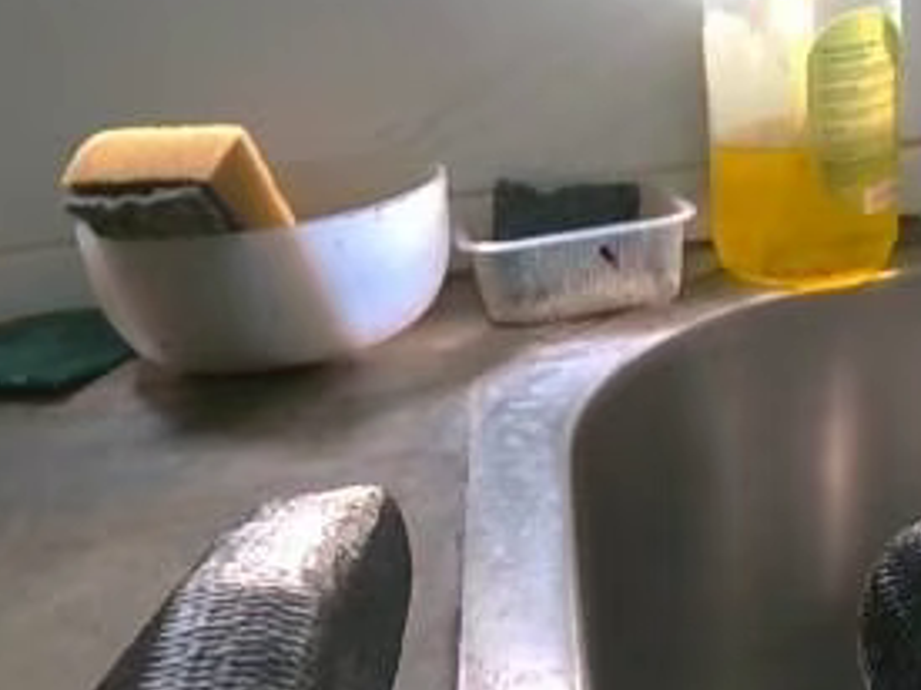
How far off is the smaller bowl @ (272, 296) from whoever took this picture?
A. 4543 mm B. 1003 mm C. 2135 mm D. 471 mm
D
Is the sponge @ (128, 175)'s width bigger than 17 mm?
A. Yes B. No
A
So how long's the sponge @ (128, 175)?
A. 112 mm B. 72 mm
B
